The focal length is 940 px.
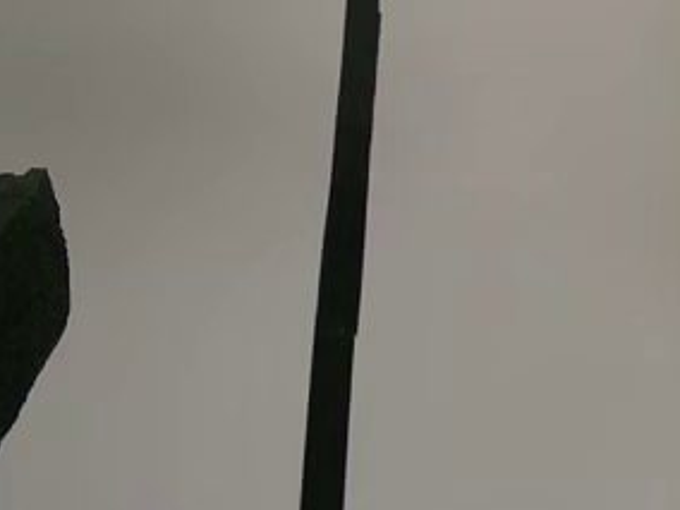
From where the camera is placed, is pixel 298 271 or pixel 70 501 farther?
pixel 298 271

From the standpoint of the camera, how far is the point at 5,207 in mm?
108

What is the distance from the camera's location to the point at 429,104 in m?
0.486

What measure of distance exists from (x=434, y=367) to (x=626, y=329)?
105 millimetres

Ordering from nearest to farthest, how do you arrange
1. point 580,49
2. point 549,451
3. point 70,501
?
1. point 70,501
2. point 549,451
3. point 580,49

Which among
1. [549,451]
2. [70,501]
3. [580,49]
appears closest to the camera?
[70,501]

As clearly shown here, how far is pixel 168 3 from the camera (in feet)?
1.535

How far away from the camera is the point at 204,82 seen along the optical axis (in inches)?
18.02

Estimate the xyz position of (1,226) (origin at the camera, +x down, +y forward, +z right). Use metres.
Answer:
(-0.003, 0.104, -0.035)

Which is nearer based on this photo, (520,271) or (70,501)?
(70,501)

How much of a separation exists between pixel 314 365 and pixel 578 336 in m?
0.132

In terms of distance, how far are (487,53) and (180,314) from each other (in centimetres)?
22.0

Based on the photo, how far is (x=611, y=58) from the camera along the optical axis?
529 millimetres

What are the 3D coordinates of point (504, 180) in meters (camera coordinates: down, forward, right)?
(-0.038, 0.480, 0.085)

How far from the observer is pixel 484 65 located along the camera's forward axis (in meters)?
0.504

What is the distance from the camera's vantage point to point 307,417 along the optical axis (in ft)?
1.358

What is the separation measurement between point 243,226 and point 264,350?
0.190ft

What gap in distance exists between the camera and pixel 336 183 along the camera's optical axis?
45.6 centimetres

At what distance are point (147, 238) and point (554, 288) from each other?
0.195 m

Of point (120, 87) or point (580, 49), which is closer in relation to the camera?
point (120, 87)

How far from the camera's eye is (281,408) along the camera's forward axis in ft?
1.354

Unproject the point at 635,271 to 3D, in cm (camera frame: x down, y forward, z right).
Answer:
(0.9, 48.1, 15.4)

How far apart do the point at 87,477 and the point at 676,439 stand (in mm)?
266
